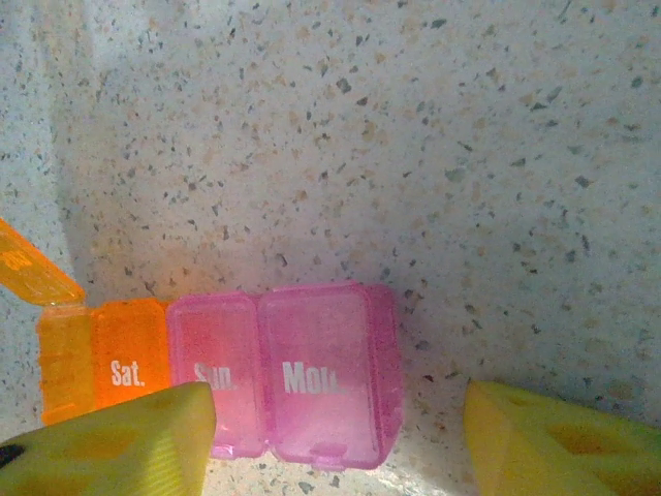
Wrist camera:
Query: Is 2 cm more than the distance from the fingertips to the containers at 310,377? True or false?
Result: True
